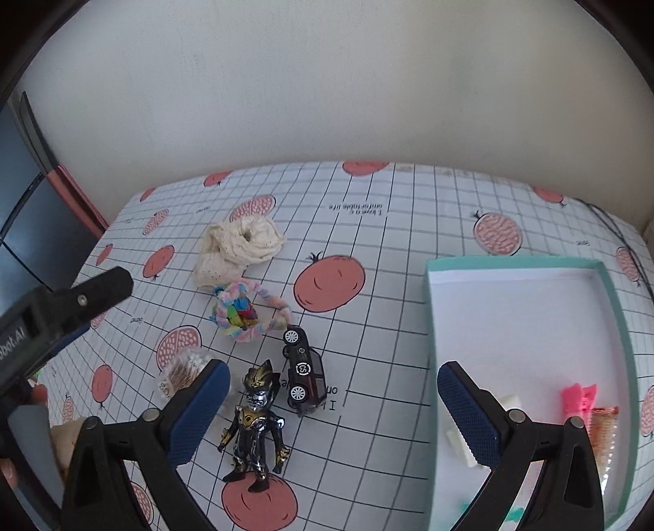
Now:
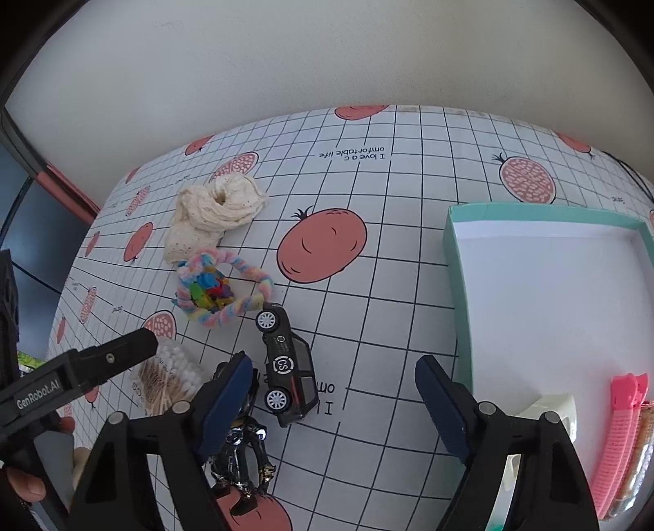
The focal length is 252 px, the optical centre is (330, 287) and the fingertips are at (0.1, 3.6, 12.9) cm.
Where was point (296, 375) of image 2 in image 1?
[312, 377]
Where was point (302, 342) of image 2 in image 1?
[316, 354]
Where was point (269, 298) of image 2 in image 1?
[290, 322]
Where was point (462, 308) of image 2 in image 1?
[432, 335]
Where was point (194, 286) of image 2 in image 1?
[231, 307]
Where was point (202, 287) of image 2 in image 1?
[237, 309]
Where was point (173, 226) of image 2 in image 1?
[203, 254]
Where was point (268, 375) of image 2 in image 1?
[289, 377]
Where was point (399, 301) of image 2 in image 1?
[387, 328]
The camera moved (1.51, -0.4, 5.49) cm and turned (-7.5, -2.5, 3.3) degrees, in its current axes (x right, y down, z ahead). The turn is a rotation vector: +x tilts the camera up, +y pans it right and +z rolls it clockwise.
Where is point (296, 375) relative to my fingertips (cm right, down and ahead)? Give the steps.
In image 1: (312, 377)
Lens distortion: small
Corrected for the turn = (312, 377) rotated by (7.5, 2.5, -3.3) degrees = (328, 342)
Disparity in y = 342 - 375 = -33 px
Pixels from centre = 342 - 287 = 55 px
Depth = (focal length × move down - pixels from centre × move ahead) / disparity = (252 × (-0.4) - 55 × 5.49) / (-33) = (-100.8 - 301.95) / (-33) = -402.75 / (-33) = 12.2 cm
Right of the camera ≈ -1.8 cm
Down from the camera ≈ 4.5 cm
From the fingertips = (right, down, depth) - fingertips = (-1.8, 4.5, 12.2) - (0.1, 3.6, 12.9) = (-1.9, 0.9, -0.7) cm
If I closed now, would that point be between the fingertips? yes
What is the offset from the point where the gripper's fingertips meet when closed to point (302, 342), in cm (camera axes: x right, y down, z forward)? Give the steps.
In image 1: (316, 354)
Lens distortion: small
Corrected for the turn = (316, 354) rotated by (7.5, 2.5, -3.3) degrees = (330, 320)
Disparity in x = 330 - 302 = 28 px
Pixels from centre = 330 - 330 = 0 px
Depth = (focal length × move right - pixels from centre × move ahead) / disparity = (252 × 1.51 - 0 × 5.49) / 28 = (380.52 - 0) / 28 = 380.52 / 28 = 13.6 cm
Right of the camera = (x - centre x) × depth / focal length = (302 - 330) × 13.6 / 252 = -1.5 cm
Down from the camera = (y - centre y) × depth / focal length = (342 - 287) × 13.6 / 252 = 3.0 cm
From the fingertips = (right, down, depth) - fingertips = (-1.5, 3.0, 13.6) - (0.1, 3.6, 12.9) = (-1.6, -0.6, 0.7) cm
If I closed now, would that point be between the fingertips? maybe
